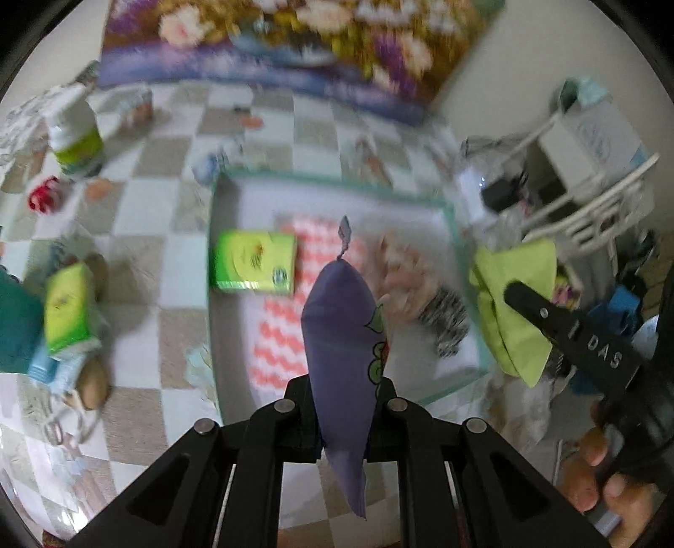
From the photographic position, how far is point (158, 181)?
0.20 m

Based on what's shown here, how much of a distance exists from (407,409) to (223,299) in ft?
0.57

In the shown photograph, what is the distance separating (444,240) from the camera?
333mm

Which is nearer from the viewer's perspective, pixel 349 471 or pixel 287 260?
pixel 349 471

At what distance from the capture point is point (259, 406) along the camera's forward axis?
187 mm

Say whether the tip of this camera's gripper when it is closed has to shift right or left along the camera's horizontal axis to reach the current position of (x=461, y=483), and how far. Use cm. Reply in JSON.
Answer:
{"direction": "right", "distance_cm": 3.4}

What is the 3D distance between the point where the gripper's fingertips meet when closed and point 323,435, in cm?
6.6

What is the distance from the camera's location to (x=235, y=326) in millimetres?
198

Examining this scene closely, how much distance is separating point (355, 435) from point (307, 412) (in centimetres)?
1.9

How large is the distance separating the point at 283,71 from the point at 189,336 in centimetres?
39.1

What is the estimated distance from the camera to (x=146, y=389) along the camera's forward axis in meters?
0.15

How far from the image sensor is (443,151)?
437mm

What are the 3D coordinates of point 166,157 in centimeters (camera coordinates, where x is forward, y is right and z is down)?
(21.1, -18.6, -14.6)

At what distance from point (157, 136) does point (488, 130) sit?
70.7 centimetres

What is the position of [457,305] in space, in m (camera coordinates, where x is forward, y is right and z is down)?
(0.269, 0.137, 0.018)

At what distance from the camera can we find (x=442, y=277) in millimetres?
312

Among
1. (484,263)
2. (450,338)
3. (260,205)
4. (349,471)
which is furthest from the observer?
(450,338)

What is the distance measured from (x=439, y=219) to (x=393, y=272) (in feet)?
0.49

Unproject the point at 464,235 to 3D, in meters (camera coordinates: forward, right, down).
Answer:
(0.373, 0.206, -0.087)

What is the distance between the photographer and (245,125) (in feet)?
0.86

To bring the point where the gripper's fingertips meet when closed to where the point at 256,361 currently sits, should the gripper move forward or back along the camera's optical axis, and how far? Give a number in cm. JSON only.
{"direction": "forward", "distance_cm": 5.7}

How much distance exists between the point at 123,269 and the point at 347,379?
221mm

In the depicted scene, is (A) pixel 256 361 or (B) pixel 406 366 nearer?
(A) pixel 256 361

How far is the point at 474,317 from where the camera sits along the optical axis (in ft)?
0.97

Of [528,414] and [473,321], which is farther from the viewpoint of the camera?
[528,414]

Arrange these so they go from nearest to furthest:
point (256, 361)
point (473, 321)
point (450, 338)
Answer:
point (256, 361), point (450, 338), point (473, 321)

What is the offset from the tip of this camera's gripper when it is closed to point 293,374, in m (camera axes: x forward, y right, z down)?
(0.056, -0.031, 0.029)
